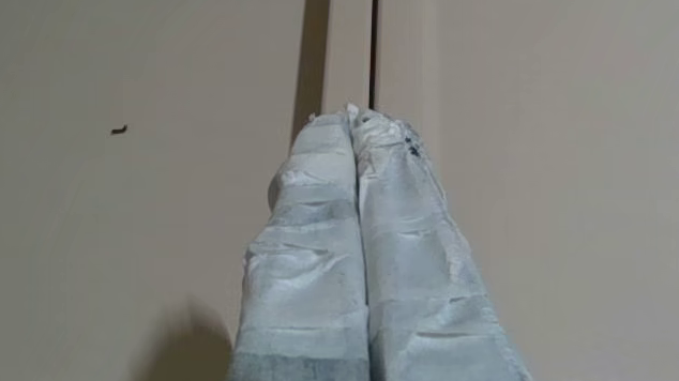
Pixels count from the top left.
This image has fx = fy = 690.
Query: What's the camera depth reading for the surface at column 546, row 231 in inches?
Result: Estimated at 9.5 inches.
Query: I'd like the distance from the camera to the surface at column 313, row 50. Answer in inches.
Result: Roughly 10.6 inches.
Query: Tell me the distance from the viewpoint to the surface at column 526, row 310. Answer in inches.
Result: Close to 9.0 inches.
Query: I'd like to know which is nearer the camera: the surface at column 648, row 292 or the surface at column 509, row 26.
Result: The surface at column 648, row 292.
